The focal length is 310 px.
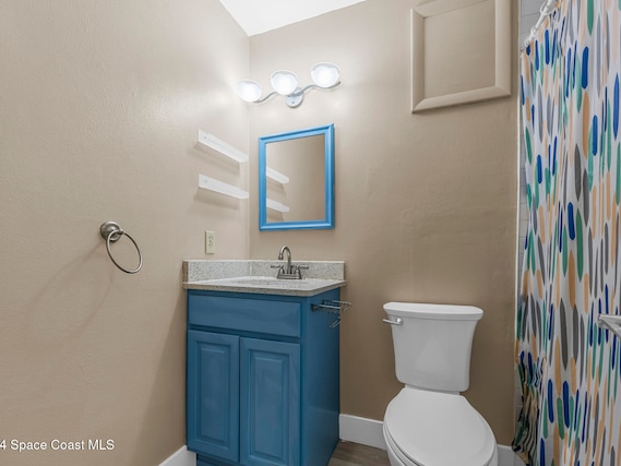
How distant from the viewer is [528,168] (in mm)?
1378

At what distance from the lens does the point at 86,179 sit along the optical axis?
110cm

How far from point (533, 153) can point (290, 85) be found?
1.28m

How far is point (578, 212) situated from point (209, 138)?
5.18 ft

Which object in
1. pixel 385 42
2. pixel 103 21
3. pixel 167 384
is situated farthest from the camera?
pixel 385 42

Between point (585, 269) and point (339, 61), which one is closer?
point (585, 269)

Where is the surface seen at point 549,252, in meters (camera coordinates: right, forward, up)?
(0.88, 1.14, -0.07)

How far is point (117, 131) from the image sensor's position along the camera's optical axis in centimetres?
121

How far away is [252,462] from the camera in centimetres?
135

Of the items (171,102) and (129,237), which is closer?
(129,237)

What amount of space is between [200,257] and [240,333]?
47cm

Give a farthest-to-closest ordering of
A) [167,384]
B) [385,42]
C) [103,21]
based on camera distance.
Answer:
1. [385,42]
2. [167,384]
3. [103,21]

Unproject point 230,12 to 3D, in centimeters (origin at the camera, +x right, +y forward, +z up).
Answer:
(-47, 187, 131)

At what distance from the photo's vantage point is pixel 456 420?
114 cm

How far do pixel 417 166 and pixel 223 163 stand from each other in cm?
107

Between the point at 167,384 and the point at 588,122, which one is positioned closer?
the point at 588,122

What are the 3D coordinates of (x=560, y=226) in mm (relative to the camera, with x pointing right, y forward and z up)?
(835, 1030, 22)

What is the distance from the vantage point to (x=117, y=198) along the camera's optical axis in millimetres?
1208

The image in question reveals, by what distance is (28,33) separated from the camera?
3.12ft

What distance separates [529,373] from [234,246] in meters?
1.59

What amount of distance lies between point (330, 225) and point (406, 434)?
3.44 feet

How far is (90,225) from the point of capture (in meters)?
1.11

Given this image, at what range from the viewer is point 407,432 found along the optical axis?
1092 millimetres
